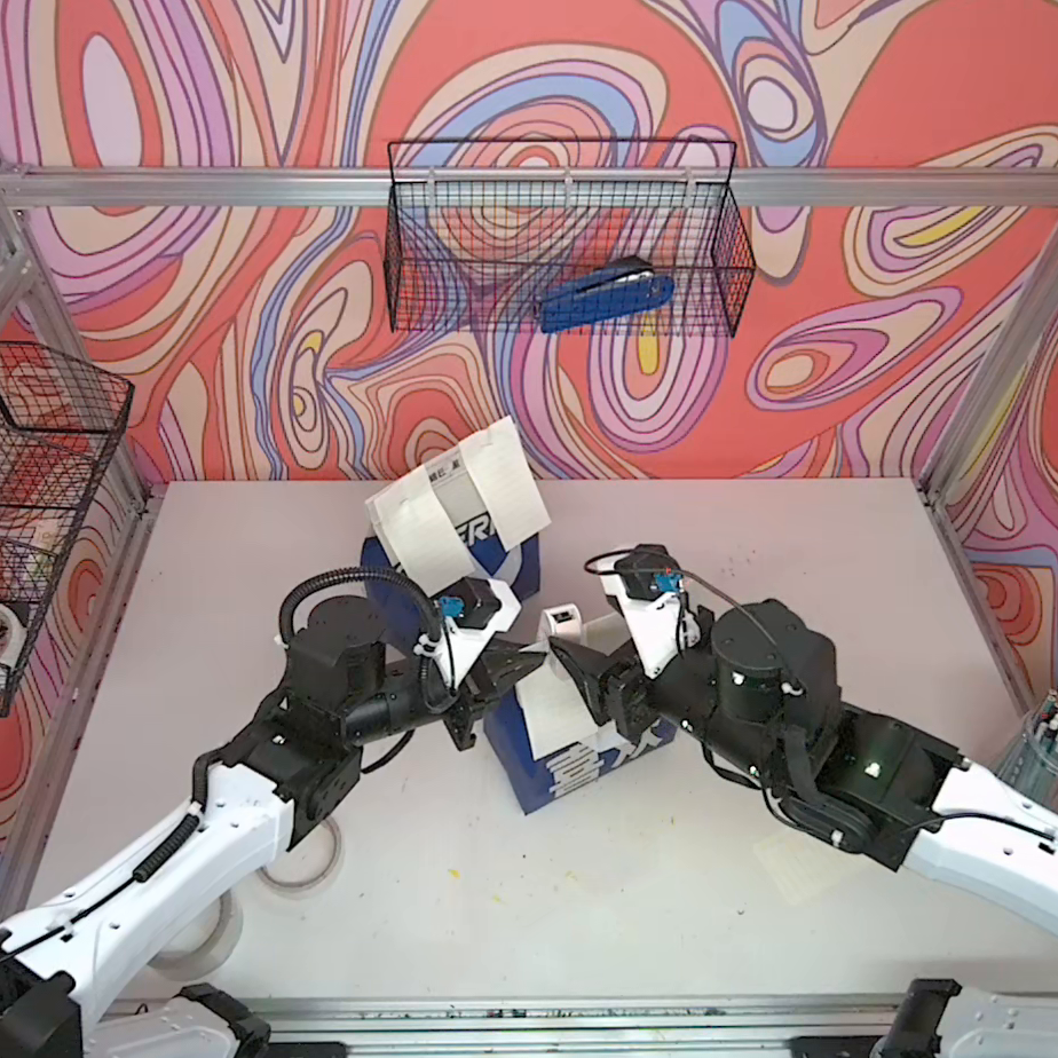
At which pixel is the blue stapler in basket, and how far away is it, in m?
(610, 299), 0.924 m
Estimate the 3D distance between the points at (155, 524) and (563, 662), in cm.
79.0
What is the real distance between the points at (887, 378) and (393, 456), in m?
0.688
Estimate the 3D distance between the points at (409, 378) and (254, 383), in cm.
20.8
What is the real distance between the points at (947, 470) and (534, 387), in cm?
61.6
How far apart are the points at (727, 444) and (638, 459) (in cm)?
13.0
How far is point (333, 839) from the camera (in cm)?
88.1
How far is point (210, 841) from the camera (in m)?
0.522
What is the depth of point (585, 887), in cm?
86.2
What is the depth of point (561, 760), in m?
0.851
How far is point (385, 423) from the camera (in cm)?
117.8
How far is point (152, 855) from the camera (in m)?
0.486
